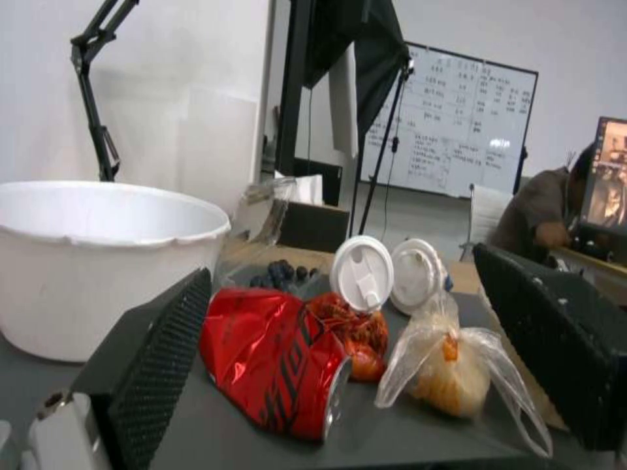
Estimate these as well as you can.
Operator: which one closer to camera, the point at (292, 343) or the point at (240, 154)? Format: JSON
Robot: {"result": "point at (292, 343)"}
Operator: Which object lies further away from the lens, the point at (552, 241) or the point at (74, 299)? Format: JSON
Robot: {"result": "point at (552, 241)"}
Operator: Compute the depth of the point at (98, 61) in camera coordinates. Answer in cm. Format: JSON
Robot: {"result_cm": 68.0}
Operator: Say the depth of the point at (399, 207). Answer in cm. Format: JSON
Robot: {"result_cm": 296.9}
